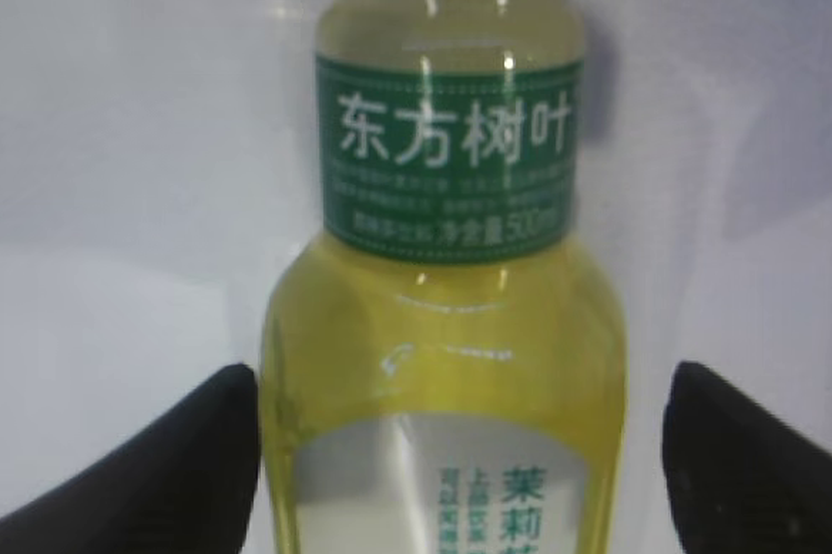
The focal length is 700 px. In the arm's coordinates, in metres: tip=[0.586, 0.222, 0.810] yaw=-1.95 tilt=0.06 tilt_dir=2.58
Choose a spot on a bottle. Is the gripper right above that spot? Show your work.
Bottle: at (442, 368)
Going straight down, the gripper lands at: (461, 411)
Offset right in the picture ~ -0.003 m
Offset up in the picture ~ 0.021 m
Picture right, in the arm's axes = (cos(yaw), sin(yaw)) = (cos(-1.95), sin(-1.95)) = (-0.370, -0.929)
Picture up, in the arm's axes = (-sin(yaw), cos(yaw)) = (0.929, -0.370)
Move = offset right * picture right + offset up * picture up = -0.003 * (-0.370, -0.929) + 0.021 * (0.929, -0.370) = (0.021, -0.005) m
Target = tip + move = (0.586, 0.222) + (0.021, -0.005) = (0.607, 0.217) m
Distance to move = sqrt(0.021**2 + (-0.005)**2) = 0.022 m
Lined up (within 0.02 m)? 0.022 >= 0.02, so no
